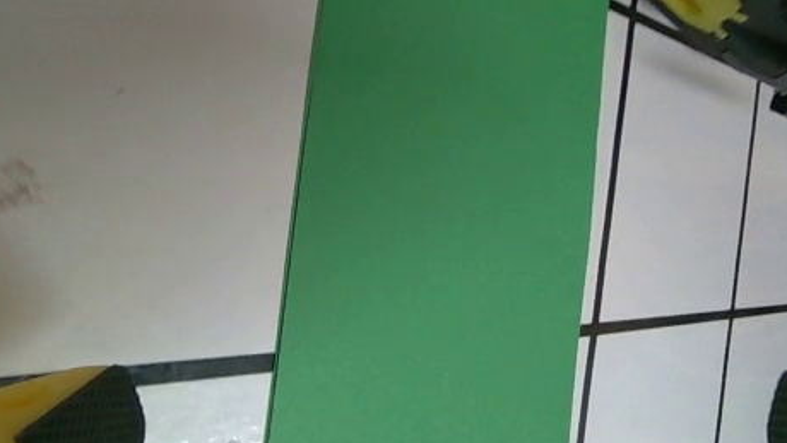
Would you say the green paper sheet at pixel (426, 346) is less than 3 centimeters from the gripper's fingertips? Yes or no?
no
